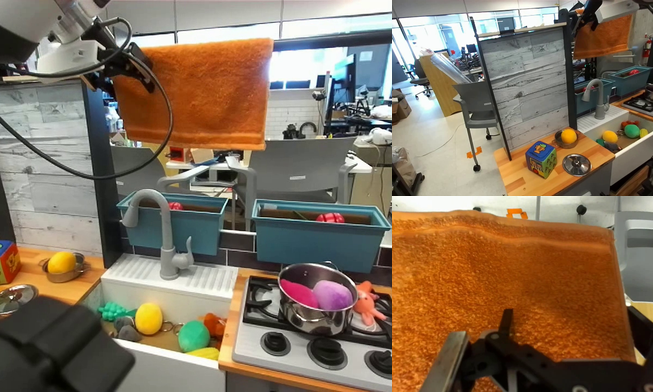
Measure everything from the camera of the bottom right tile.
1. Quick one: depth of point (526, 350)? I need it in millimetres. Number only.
99
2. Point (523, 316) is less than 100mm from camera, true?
no
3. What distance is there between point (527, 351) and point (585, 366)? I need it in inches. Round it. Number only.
1
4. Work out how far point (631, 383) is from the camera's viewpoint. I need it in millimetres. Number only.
83
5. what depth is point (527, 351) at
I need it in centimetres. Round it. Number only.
10
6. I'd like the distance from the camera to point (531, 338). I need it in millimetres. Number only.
134
